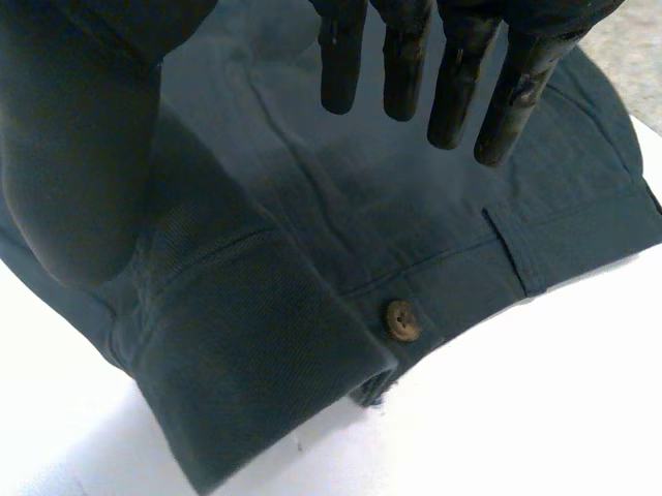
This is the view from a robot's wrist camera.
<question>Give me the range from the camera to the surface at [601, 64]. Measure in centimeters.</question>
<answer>56.2</answer>
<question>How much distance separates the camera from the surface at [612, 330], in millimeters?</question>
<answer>243</answer>
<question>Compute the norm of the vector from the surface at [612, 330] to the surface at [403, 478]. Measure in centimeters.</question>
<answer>17.7</answer>
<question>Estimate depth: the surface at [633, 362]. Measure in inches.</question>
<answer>9.1</answer>
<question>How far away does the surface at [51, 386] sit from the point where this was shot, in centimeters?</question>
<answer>12.8</answer>
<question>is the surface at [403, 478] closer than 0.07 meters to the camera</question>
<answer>No</answer>
